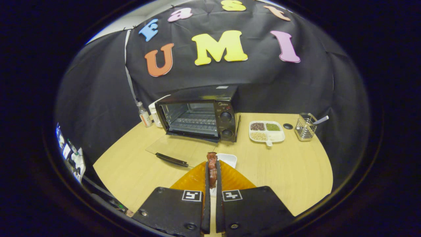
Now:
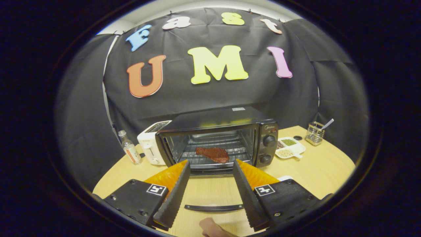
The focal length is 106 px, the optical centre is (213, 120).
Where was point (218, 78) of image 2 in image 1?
[218, 60]
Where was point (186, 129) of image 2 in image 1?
[170, 101]
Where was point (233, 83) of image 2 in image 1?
[232, 64]
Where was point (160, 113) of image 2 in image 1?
[172, 88]
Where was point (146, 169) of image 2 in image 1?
[152, 130]
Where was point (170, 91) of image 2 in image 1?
[179, 71]
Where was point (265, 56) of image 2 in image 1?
[268, 40]
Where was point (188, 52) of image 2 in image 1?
[192, 39]
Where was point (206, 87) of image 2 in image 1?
[208, 67]
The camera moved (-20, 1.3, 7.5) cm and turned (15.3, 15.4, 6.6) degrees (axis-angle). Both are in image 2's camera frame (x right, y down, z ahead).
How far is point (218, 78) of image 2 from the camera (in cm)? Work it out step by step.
In image 1: (218, 60)
Lens distortion: too large to triangulate
Estimated depth ≈ 56.6 cm
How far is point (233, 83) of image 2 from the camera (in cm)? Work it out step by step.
In image 1: (232, 64)
Lens distortion: too large to triangulate
Estimated depth ≈ 57.2 cm
